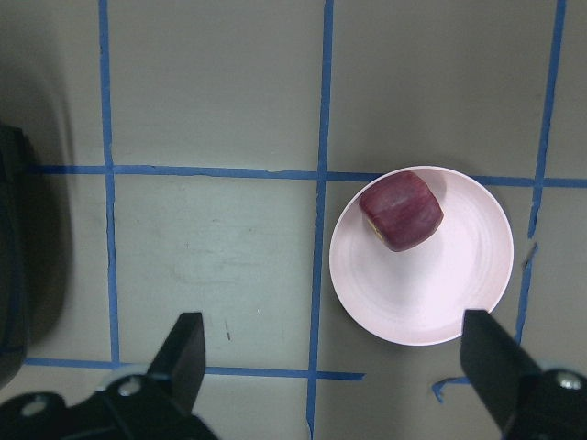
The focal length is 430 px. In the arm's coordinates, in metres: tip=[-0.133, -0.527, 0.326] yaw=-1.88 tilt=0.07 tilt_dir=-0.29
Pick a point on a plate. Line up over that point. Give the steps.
Plate: pixel (408, 297)
Going straight down, the gripper lands at: (318, 214)
Gap right in the image ≈ 0.101 m
Gap up in the image ≈ -0.096 m
Image right, in the arm's axes = (cos(yaw), sin(yaw)) = (cos(-1.88), sin(-1.88)) = (-0.304, -0.953)
Image up, in the arm's axes = (-sin(yaw), cos(yaw)) = (0.953, -0.304)
Move = gap right × image right + gap up × image up = 0.101 × (-0.304, -0.953) + (-0.096) × (0.953, -0.304) = (-0.122, -0.067) m
Goal = tip + move = (-0.133, -0.527) + (-0.122, -0.067) = (-0.255, -0.594) m
Length of the move = √((-0.122)² + (-0.067)²) = 0.139 m
Lined up before the move (within 0.02 m)? 0.139 ≥ 0.02, so no
